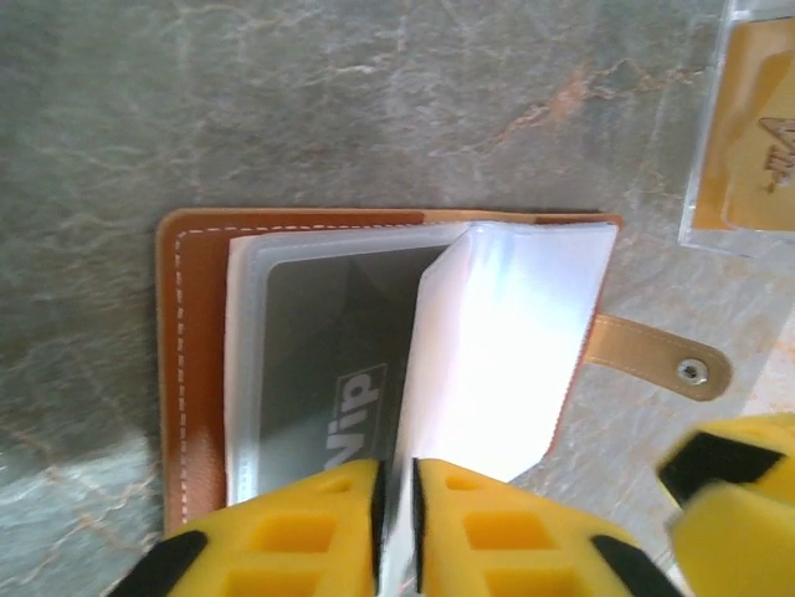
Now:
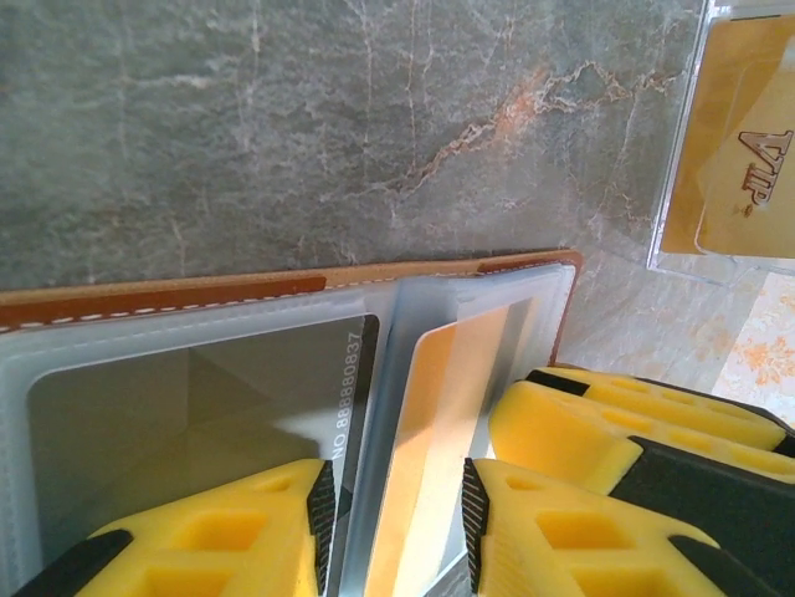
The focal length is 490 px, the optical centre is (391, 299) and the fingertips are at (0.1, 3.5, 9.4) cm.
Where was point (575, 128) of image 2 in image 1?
[614, 112]
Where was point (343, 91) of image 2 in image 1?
[448, 78]
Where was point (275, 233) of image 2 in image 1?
[401, 176]
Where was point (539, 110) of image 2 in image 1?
[584, 96]
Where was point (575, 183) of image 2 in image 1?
[613, 159]
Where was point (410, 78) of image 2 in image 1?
[491, 70]
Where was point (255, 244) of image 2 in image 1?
[389, 182]
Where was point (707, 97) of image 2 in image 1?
[731, 88]
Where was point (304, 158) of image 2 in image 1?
[422, 124]
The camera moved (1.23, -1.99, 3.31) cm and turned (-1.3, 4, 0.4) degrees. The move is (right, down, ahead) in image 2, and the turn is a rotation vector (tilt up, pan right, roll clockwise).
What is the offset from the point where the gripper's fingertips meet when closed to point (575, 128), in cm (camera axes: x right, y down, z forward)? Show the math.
In image 1: (614, 112)
Lens distortion: small
With the camera's turn undone = (614, 112) rotated by (1.3, -4, -0.4) degrees = (574, 103)
Parallax in y = 103 - 128 = -25 px
Pixels from centre = 103 - 299 = -196 px
Depth = (focal length * move down - pixels from centre * move ahead) / parallax = (490 * (-1.99) - (-196) * 3.31) / (-25) = (-975.1 - (-648.76)) / (-25) = -326.34 / (-25) = 13.1 cm
Right of the camera = (x - centre x) * depth / focal length = (575 - 391) * 13.1 / 490 = 4.9 cm
Down from the camera = (y - centre y) * depth / focal length = (128 - 299) * 13.1 / 490 = -4.6 cm
Offset = (right, down, depth) - fingertips = (4.9, -4.6, 13.1) - (0.1, 3.5, 9.4) = (4.8, -8.1, 3.7) cm
Would closing now pinch that exact spot? no
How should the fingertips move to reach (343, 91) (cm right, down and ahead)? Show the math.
In image 1: (448, 78)
Lens distortion: small
With the camera's turn undone = (448, 78) rotated by (1.3, -4, -0.4) degrees = (412, 65)
Parallax in x = 412 - 343 = 69 px
Pixels from centre = 412 - 391 = 21 px
Depth = (focal length * move right - pixels from centre * move ahead) / parallax = (490 * 1.23 - 21 * 3.31) / 69 = (602.7 - 69.51) / 69 = 533.19 / 69 = 7.7 cm
Right of the camera = (x - centre x) * depth / focal length = (343 - 391) * 7.7 / 490 = -0.8 cm
Down from the camera = (y - centre y) * depth / focal length = (91 - 299) * 7.7 / 490 = -3.3 cm
Offset = (right, down, depth) - fingertips = (-0.8, -3.3, 7.7) - (0.1, 3.5, 9.4) = (-0.9, -6.8, -1.7) cm
Would closing now pinch that exact spot? no
